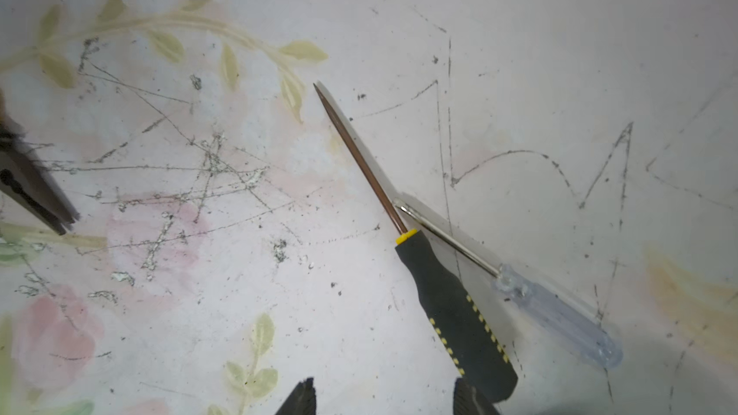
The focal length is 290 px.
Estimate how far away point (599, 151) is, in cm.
16.6
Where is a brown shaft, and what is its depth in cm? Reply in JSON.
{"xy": [329, 109], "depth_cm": 17.6}
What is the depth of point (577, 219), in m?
0.168
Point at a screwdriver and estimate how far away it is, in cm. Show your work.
Pixel: (471, 343)
Opposite edges: (319, 83), (503, 399)
Size in pixels = √((503 - 319)² + (399 - 83)²) = 366 px
Actual size ≈ 19.5 cm
Distance = focal length · actual size / size in pixels = 290 · 19.5 / 366 = 15.5 cm
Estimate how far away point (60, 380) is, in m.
0.202
